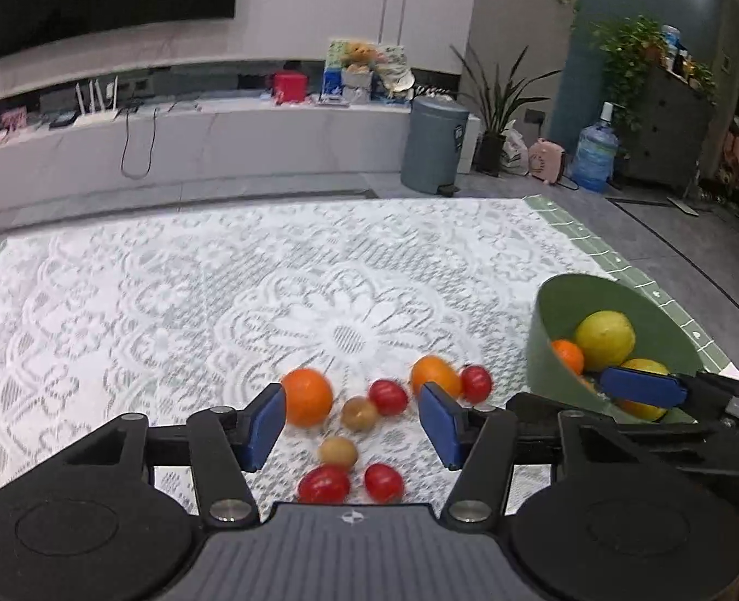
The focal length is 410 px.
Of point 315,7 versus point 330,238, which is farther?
point 315,7

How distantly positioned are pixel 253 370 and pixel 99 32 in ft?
5.774

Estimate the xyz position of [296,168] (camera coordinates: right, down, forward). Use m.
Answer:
(-0.320, -0.583, 1.718)

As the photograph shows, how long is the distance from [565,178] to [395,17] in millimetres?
1455

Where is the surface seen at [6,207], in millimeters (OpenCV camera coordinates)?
(-1631, -418, 1258)

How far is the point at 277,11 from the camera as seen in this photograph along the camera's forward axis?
1.454 meters

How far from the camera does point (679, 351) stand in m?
0.331

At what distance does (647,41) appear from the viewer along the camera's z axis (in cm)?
182.6

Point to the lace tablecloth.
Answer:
(239, 285)

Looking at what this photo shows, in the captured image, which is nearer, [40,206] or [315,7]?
[40,206]

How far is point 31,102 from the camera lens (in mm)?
1253

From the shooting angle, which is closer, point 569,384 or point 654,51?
point 569,384

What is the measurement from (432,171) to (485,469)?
1.760 meters

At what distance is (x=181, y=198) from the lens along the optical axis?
58.16 inches

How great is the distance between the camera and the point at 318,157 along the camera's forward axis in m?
1.720

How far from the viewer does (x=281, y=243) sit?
20.04 inches

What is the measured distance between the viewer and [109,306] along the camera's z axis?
0.372 metres

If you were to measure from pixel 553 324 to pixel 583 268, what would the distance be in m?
0.251
